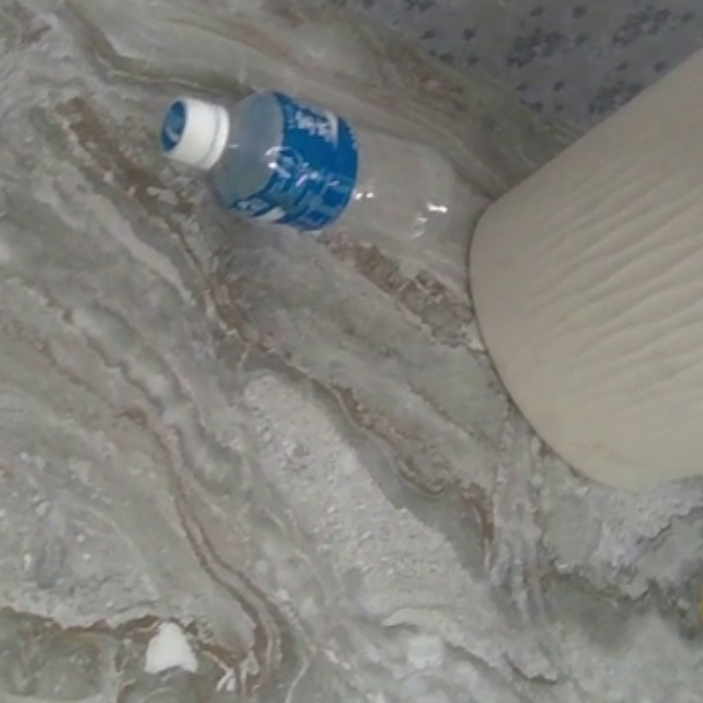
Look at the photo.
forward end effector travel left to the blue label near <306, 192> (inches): 12
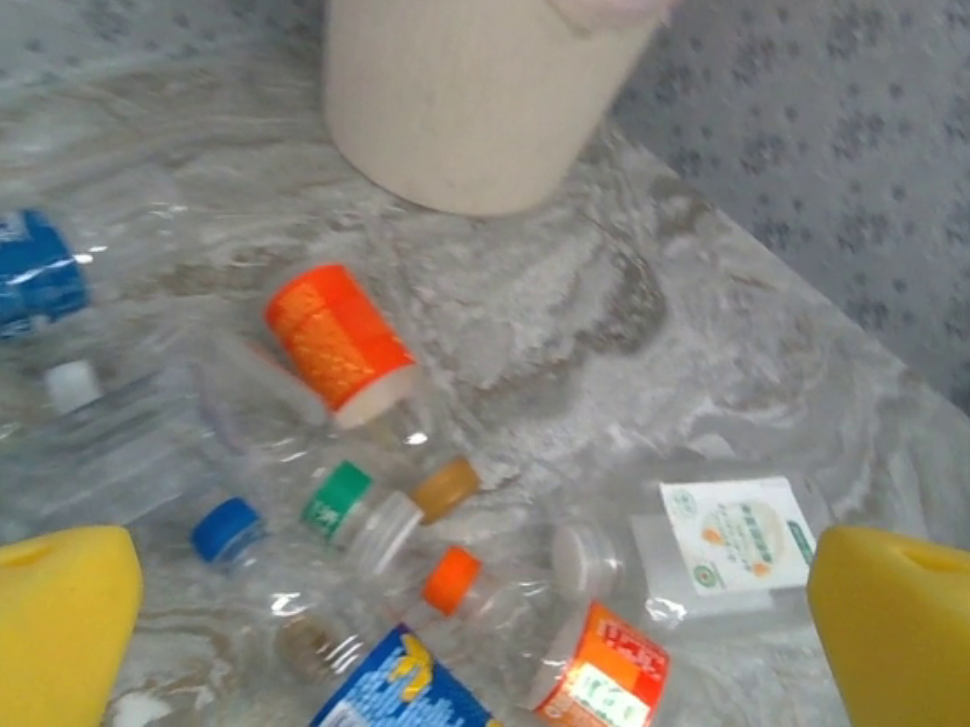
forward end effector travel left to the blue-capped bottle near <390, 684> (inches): 4
